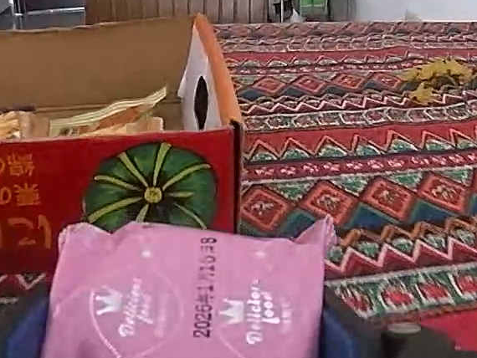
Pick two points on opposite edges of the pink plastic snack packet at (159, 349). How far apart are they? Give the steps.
True size: about 5.2 cm
Opposite edges: (41, 350), (317, 349)
Apparent size = sqrt((317 - 41)^2 + (350 - 349)^2) = 276 px
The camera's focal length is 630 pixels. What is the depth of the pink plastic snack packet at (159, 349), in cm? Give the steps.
Depth = focal length * true size / apparent size = 630 * 5.2 / 276 = 11.9 cm
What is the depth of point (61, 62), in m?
0.466
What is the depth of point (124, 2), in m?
1.250
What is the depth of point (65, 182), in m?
0.260
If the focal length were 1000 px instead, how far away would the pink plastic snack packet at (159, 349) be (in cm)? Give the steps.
Depth = focal length * true size / apparent size = 1000 * 5.2 / 276 = 18.8 cm
